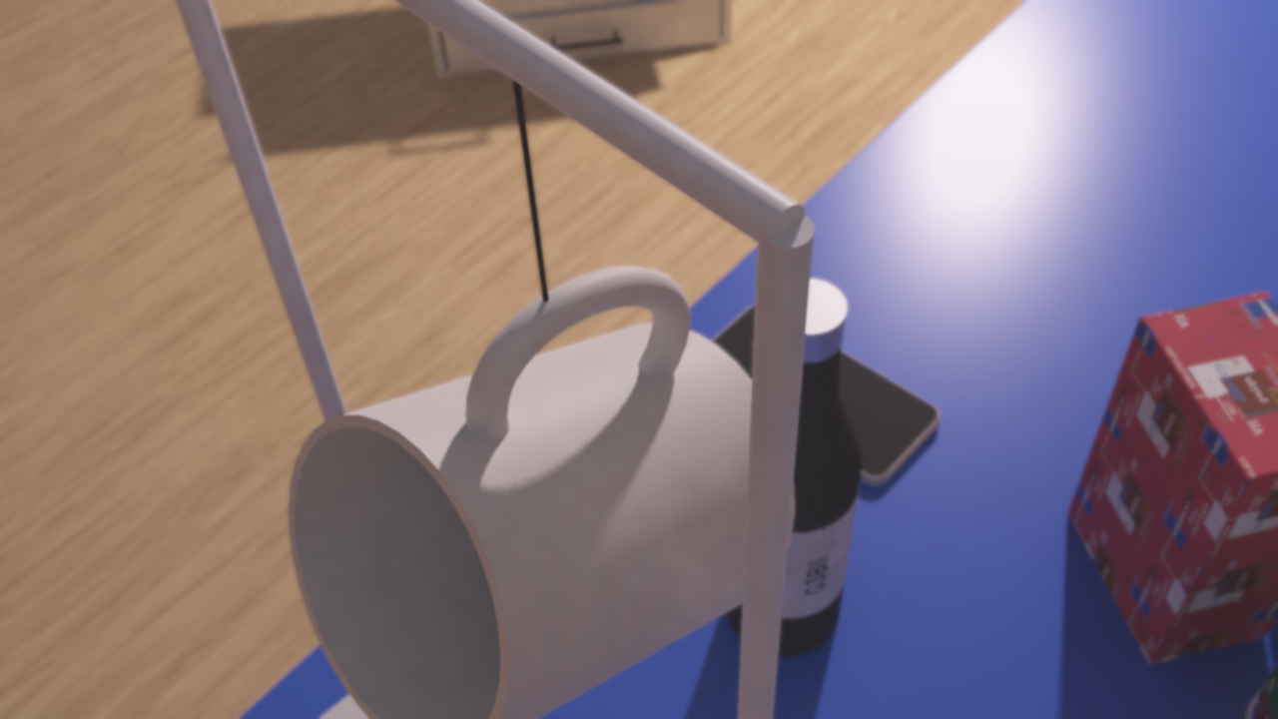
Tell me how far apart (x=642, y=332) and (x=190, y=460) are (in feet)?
5.370

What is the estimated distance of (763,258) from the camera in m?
0.215

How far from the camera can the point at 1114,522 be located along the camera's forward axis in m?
0.667

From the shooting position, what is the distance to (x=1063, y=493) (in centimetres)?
73.0

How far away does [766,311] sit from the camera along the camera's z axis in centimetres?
22.3

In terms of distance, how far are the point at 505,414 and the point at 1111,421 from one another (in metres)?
0.435

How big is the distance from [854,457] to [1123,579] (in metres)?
0.196

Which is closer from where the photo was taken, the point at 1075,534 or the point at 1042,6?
the point at 1075,534

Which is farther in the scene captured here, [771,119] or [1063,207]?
[771,119]

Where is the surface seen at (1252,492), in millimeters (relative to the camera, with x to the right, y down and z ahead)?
(257, 56, 549)

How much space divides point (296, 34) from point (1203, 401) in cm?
227.6

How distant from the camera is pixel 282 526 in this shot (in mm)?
1790

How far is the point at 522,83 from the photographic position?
243 millimetres

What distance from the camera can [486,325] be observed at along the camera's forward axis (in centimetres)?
202.2

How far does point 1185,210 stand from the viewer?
87.6 cm

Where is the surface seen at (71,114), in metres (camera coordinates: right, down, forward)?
(-1.045, -0.451, 2.409)

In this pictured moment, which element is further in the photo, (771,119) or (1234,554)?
(771,119)
